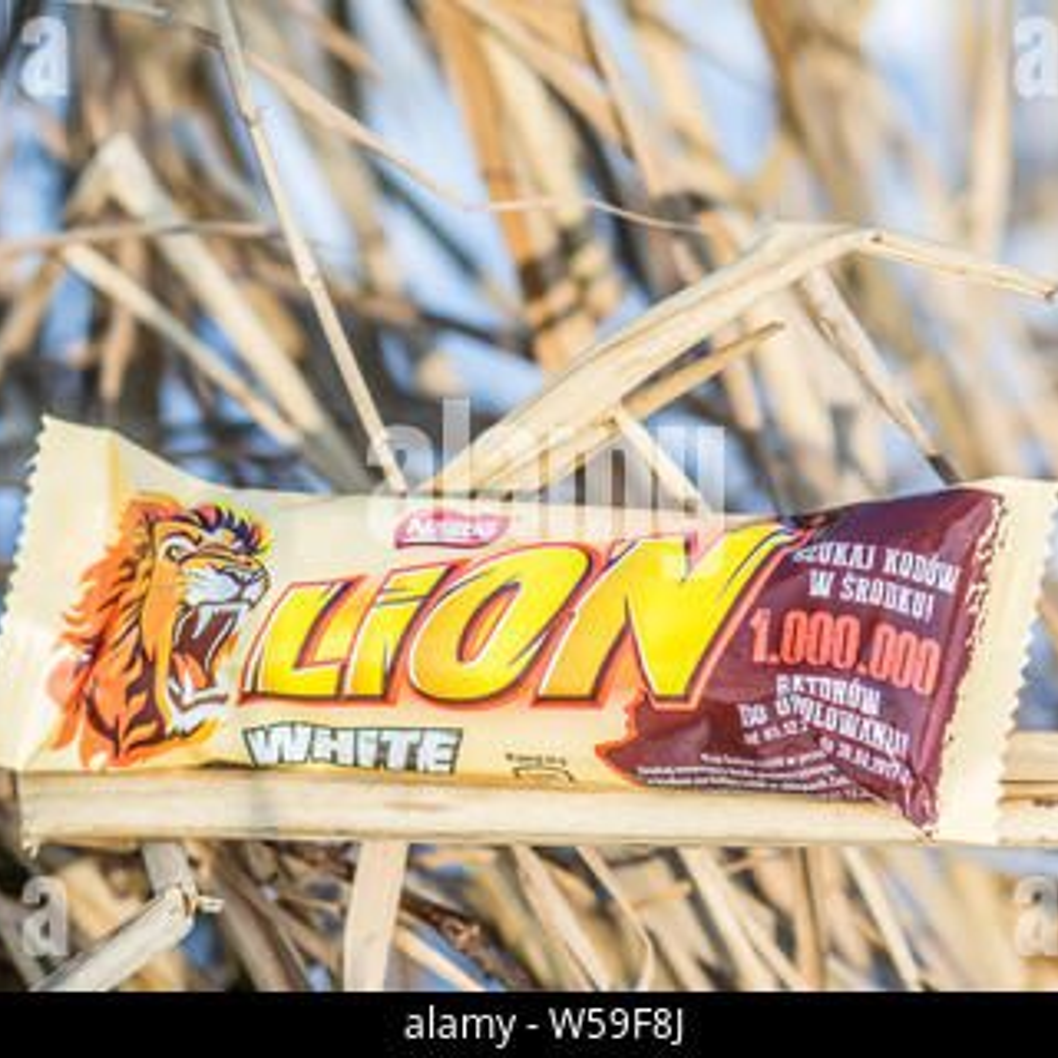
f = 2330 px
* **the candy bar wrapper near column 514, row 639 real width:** 4.0 centimeters
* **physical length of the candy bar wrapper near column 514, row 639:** 15.3 centimeters
